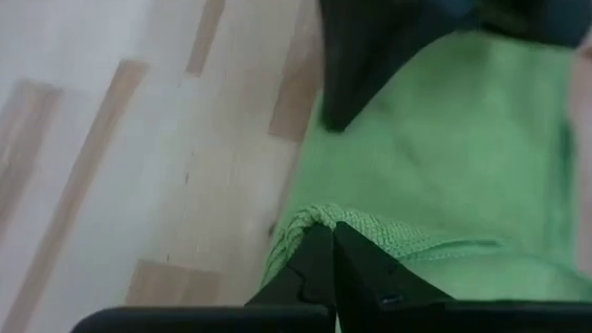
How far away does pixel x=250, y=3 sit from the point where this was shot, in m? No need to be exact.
0.21 m

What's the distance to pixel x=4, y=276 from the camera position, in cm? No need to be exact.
14 cm

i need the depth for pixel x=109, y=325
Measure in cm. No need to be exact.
3 cm

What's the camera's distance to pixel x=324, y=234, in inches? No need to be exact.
4 in

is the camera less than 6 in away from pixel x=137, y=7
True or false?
False

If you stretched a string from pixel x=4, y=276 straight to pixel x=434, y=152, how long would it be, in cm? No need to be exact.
22 cm

